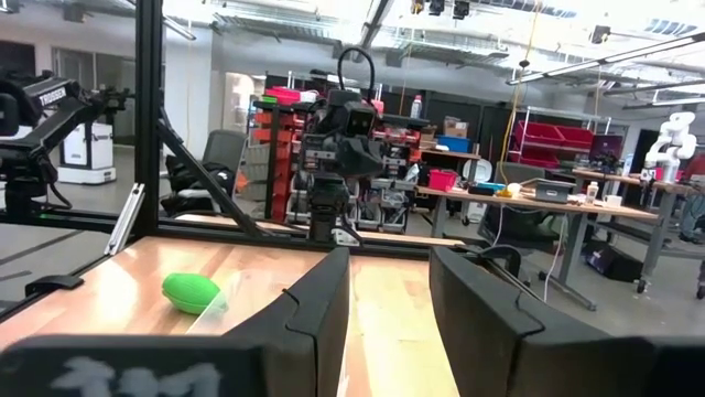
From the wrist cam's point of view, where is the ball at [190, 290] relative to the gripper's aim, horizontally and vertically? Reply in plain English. Lining up the fingers on the ball at [190, 290] means moving them 22.2cm to the left and 21.3cm down.
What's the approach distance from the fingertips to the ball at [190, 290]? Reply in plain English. Measured along the approach axis, the fingertips are short of the ball at [190, 290] by 28.7cm.
